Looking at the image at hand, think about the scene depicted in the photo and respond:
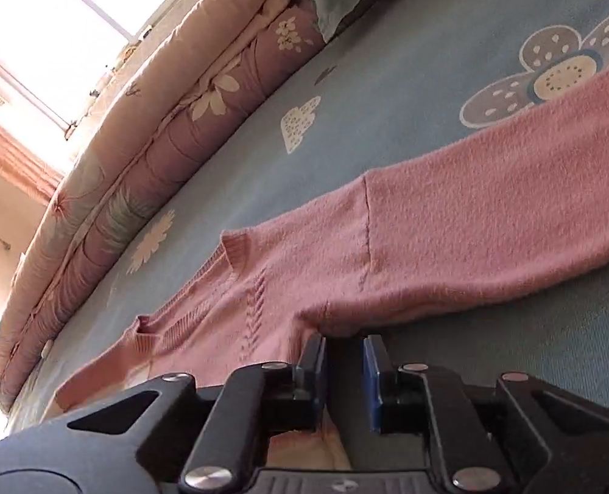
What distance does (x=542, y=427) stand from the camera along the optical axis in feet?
0.21

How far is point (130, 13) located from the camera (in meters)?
2.15

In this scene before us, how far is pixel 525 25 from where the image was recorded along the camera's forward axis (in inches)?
12.26

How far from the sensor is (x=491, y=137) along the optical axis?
0.836 ft

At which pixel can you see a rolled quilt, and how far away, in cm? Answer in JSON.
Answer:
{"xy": [158, 104], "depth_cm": 82.6}

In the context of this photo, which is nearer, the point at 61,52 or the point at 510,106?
the point at 510,106

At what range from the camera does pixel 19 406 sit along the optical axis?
1071mm

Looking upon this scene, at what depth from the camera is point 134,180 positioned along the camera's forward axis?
891 mm

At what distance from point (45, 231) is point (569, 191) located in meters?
1.08

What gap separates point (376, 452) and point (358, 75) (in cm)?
44.2

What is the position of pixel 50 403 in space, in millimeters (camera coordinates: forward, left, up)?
(473, 315, -190)

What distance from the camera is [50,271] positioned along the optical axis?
1.02m

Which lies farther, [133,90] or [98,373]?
[133,90]

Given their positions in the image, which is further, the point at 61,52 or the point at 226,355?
the point at 61,52

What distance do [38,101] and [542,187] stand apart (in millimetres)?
2881

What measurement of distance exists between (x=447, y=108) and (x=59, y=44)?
8.688 feet

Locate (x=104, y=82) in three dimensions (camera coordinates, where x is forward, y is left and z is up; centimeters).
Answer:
(229.3, 115.5, 92.4)

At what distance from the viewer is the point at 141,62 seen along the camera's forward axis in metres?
2.22
